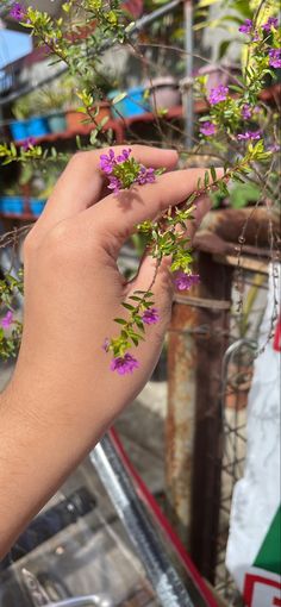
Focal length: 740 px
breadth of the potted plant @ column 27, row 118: 0.5 feet
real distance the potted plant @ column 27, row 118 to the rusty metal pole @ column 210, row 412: 7.0 feet
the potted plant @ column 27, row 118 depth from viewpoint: 10.4 feet
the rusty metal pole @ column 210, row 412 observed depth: 4.6 feet
